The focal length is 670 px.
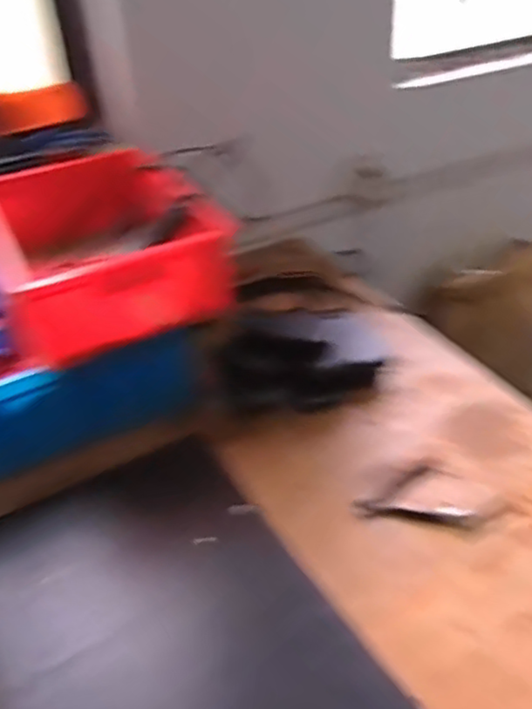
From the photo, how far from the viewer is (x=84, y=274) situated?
0.830 metres

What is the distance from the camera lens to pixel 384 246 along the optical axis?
6.852 ft

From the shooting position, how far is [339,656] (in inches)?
28.25

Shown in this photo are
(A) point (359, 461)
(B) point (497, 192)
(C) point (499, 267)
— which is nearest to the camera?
(A) point (359, 461)

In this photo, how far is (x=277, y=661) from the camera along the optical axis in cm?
72.5

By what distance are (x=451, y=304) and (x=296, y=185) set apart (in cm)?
48.0

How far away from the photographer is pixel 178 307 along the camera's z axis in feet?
3.137

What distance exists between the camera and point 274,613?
2.501 feet

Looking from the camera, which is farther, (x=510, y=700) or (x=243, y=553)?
(x=243, y=553)

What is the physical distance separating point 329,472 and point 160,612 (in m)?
0.285

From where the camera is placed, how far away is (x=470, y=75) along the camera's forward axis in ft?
5.430

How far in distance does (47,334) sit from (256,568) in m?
0.399

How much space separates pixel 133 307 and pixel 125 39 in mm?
442

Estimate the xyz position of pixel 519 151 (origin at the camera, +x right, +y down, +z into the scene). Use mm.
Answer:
(752, -602, 1959)

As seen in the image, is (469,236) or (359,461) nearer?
(359,461)

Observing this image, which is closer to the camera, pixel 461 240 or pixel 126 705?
pixel 126 705

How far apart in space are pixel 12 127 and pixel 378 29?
33.19 inches

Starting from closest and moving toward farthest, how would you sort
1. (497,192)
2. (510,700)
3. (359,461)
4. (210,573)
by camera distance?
(510,700) → (210,573) → (359,461) → (497,192)

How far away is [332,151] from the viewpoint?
1.662m

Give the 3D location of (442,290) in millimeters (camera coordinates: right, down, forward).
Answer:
(426, -155, 1607)

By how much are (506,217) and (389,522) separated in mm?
1541

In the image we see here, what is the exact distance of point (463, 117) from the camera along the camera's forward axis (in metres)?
1.800

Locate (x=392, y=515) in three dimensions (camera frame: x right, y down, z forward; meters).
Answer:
(0.165, 0.208, 0.878)
